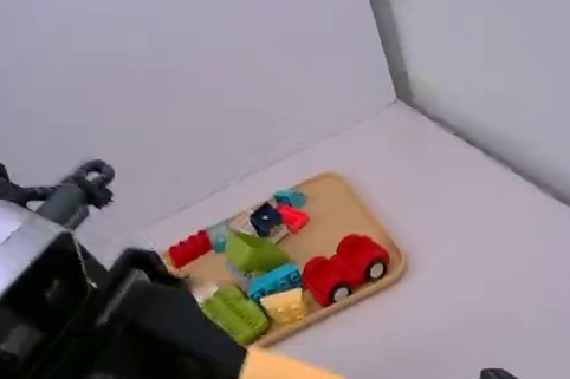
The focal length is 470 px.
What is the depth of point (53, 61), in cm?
65.6
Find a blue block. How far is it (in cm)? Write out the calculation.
Position in the image: (273, 281)
Endpoints: (247, 289), (299, 274)
Size in the image = sqrt((299 - 247)**2 + (289 - 274)**2) = 54 px
Real size ~ 6.3 cm
Distance = focal length * real size / size in the image = 470 * 6.3 / 54 = 54.8 cm
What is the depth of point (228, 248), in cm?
56.7
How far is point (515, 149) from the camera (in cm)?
59.5
